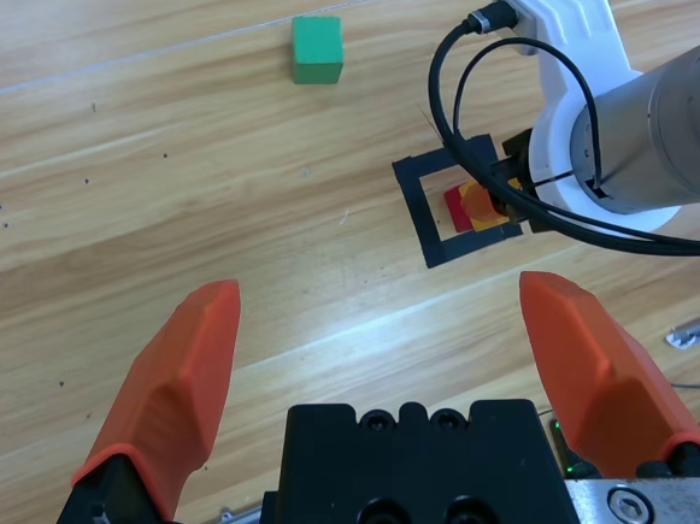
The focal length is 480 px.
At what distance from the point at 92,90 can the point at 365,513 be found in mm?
442

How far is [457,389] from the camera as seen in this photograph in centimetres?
43.4

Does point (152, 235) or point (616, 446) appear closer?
point (616, 446)

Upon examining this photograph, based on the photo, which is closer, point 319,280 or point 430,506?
point 430,506

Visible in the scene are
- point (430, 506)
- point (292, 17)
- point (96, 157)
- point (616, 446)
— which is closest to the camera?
point (430, 506)

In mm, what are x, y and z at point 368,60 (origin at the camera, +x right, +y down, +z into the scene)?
(17, -186, 440)

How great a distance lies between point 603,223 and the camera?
246 millimetres

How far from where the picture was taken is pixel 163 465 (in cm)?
9.0

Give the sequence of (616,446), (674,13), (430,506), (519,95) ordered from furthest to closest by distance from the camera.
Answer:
(674,13)
(519,95)
(616,446)
(430,506)

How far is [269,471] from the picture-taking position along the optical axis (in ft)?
1.323

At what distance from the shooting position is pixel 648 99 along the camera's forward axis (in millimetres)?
213

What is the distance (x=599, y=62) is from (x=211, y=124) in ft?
0.990

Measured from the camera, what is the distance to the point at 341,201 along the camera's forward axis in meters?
0.428

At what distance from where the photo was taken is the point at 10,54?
1.287ft

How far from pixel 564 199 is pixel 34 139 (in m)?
0.407

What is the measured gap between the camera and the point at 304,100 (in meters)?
0.428

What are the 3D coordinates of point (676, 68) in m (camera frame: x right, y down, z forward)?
(0.141, -0.084, 0.203)

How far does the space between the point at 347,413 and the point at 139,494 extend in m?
0.039

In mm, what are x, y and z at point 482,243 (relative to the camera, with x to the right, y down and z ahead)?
(125, -17, 447)

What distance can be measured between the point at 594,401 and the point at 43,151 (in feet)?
1.448

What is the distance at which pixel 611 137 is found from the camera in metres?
0.233

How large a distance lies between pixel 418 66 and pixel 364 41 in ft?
0.183

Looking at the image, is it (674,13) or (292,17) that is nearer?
(292,17)
